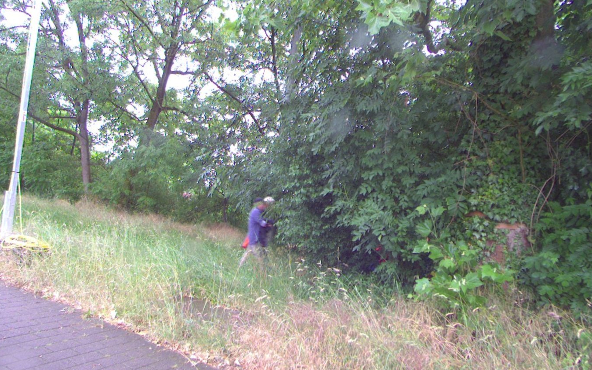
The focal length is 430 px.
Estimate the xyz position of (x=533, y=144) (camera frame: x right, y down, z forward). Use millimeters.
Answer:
(2247, -367, 4176)

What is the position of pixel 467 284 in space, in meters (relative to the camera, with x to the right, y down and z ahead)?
(1.34, 0.76, 3.39)

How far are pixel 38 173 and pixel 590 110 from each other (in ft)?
66.1

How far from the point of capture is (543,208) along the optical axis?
4.19 metres

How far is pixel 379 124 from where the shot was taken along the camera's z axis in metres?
4.38

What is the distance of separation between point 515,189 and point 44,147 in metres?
16.9

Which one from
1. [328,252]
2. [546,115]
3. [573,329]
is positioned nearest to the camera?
[546,115]

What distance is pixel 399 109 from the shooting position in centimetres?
416

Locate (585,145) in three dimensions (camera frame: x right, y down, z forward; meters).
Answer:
(2.87, -0.38, 4.38)

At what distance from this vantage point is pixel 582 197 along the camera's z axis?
12.5ft

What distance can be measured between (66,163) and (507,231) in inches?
630

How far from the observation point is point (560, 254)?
3990mm

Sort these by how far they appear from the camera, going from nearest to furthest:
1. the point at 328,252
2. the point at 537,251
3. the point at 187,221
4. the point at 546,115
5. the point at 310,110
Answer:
the point at 546,115 → the point at 537,251 → the point at 310,110 → the point at 328,252 → the point at 187,221

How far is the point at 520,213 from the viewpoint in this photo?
4.09m

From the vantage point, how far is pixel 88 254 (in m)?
6.10

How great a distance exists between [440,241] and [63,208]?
1278 centimetres

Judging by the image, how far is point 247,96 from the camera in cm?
535

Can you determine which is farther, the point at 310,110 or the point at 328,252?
the point at 328,252

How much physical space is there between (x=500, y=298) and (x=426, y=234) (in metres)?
0.87

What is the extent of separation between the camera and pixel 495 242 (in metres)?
4.15

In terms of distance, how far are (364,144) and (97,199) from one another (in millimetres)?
13148

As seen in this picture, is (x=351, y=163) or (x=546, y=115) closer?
(x=546, y=115)

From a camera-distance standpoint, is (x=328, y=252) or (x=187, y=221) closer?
(x=328, y=252)
